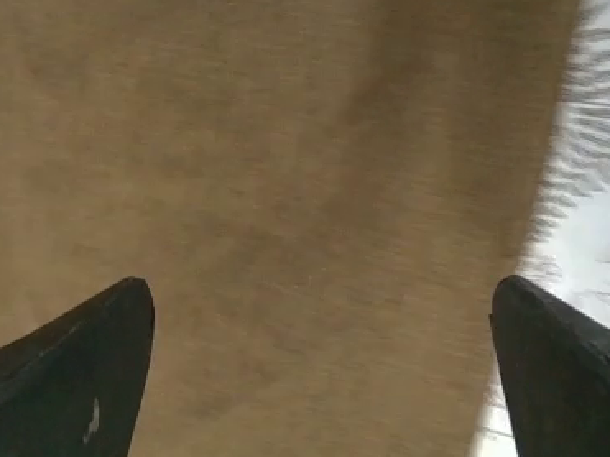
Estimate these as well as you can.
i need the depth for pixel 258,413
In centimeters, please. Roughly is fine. about 32 centimeters
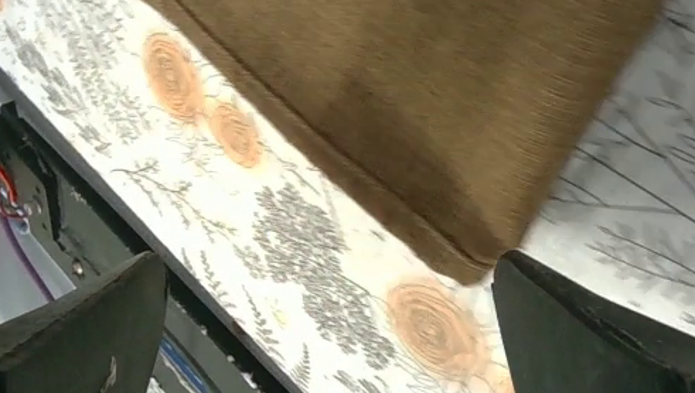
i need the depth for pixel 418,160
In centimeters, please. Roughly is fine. about 18 centimeters
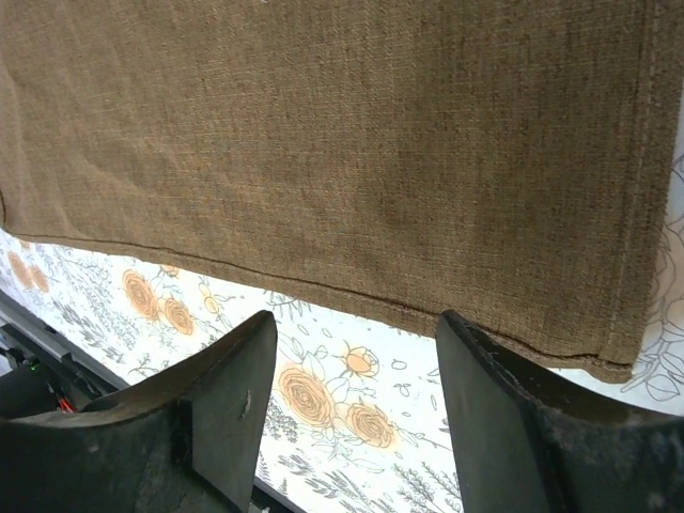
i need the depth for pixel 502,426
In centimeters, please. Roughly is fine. about 8 centimeters
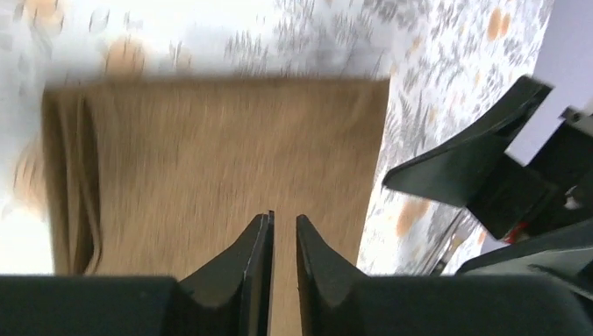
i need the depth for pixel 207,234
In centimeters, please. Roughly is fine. about 23 centimeters
